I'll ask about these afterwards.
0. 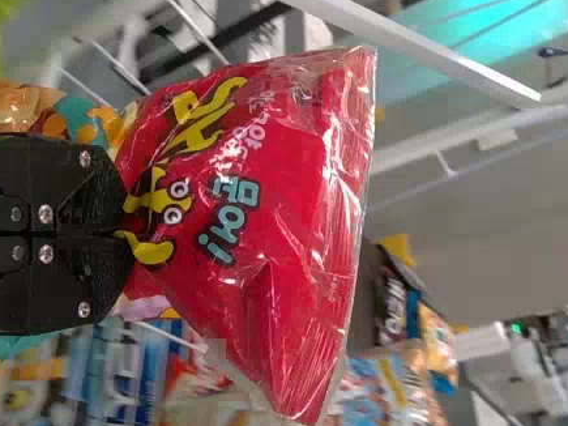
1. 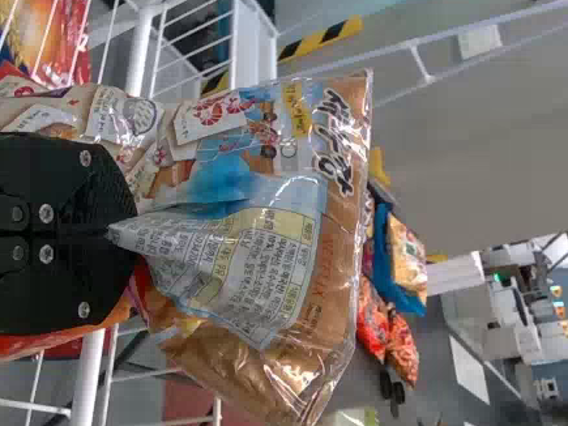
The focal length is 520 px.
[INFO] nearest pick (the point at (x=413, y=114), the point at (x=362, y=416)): The point at (x=362, y=416).
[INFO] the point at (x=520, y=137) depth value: 1.43 m.
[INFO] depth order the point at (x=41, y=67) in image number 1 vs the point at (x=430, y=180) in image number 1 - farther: The point at (x=430, y=180) in image number 1.
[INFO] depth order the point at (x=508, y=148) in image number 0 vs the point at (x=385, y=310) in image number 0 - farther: The point at (x=508, y=148) in image number 0.
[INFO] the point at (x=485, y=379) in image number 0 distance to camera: 5.61 m.
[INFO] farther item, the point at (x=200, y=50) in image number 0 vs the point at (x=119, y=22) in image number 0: The point at (x=200, y=50) in image number 0.
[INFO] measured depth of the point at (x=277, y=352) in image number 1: 0.15 m.
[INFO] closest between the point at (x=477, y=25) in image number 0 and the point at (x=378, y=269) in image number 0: The point at (x=378, y=269) in image number 0.
